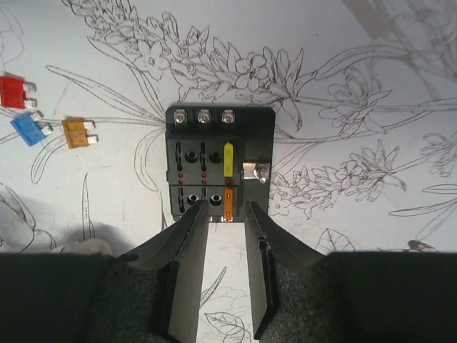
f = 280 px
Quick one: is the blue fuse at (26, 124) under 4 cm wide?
Yep.
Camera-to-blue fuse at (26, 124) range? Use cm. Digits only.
18.1
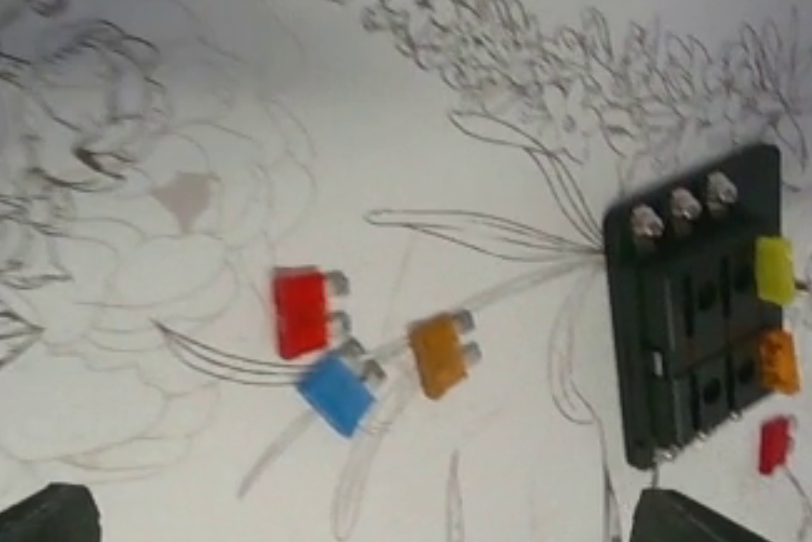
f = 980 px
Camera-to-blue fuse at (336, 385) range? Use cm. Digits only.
23.7
